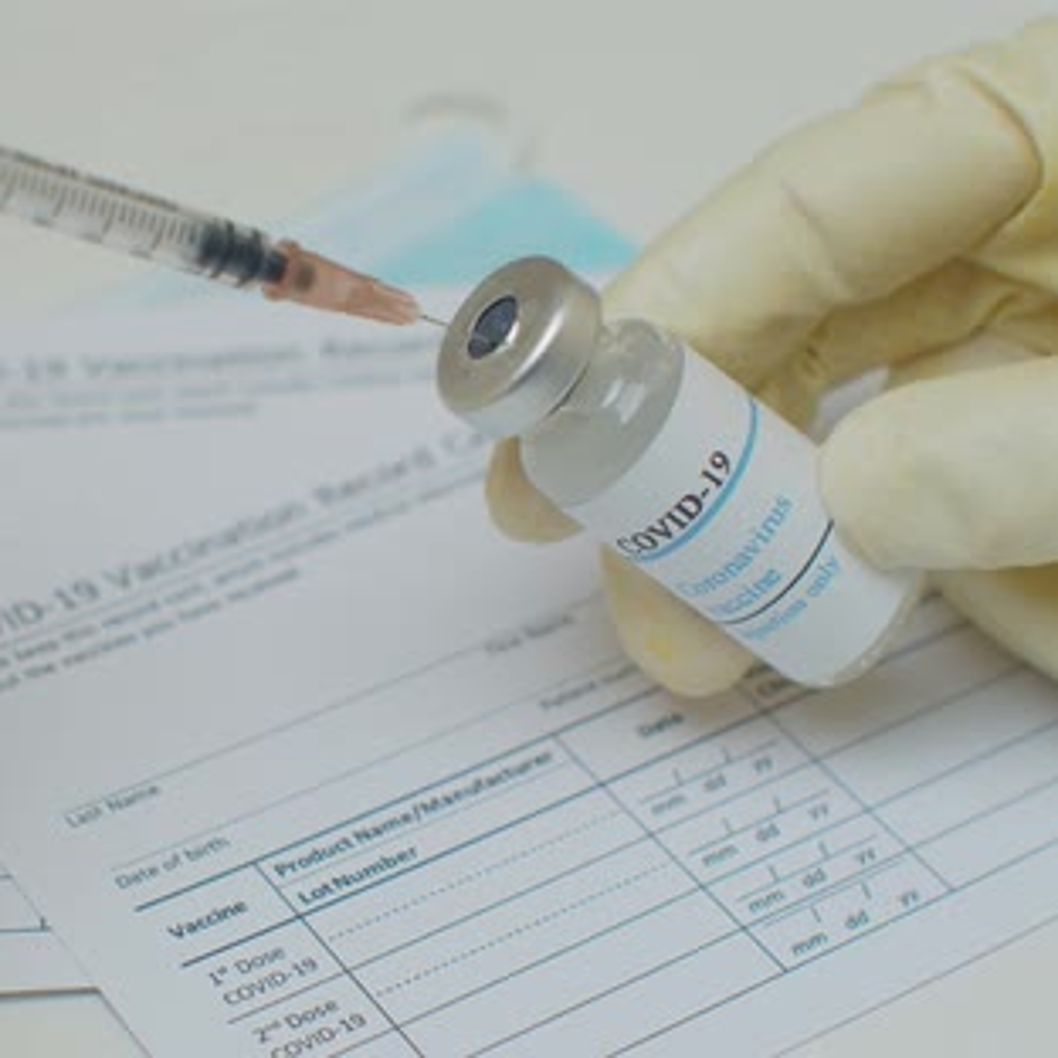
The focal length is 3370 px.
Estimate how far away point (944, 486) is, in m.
0.309
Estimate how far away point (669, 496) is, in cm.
30.1
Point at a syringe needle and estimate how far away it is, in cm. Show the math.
Position in the image: (337, 289)
Endpoints: (283, 269), (418, 313)
Size in pixels = √((418 − 283)² + (313 − 269)²) = 142 px
Actual size ≈ 1.4 cm
Distance = focal length × actual size / size in pixels = 3370 × 1.4 / 142 = 33.2 cm
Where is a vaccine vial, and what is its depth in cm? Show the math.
Position in the image: (669, 469)
Endpoints: (469, 296), (879, 649)
Size in pixels = √((879 − 469)² + (649 − 296)²) = 541 px
Actual size ≈ 4.9 cm
Distance = focal length × actual size / size in pixels = 3370 × 4.9 / 541 = 30.5 cm
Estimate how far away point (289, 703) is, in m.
0.336
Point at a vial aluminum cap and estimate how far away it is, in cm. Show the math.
Position in the image: (517, 347)
Endpoints: (462, 418), (571, 272)
Size in pixels = √((571 − 462)² + (418 − 272)²) = 182 px
Actual size ≈ 1.6 cm
Distance = focal length × actual size / size in pixels = 3370 × 1.6 / 182 = 29.6 cm
